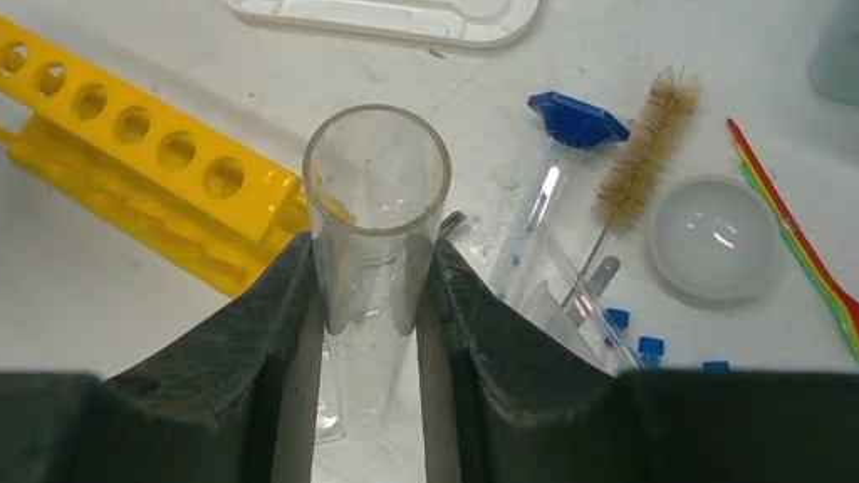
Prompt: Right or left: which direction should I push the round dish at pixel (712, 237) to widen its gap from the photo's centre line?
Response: right

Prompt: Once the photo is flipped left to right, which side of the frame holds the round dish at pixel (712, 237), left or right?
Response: left

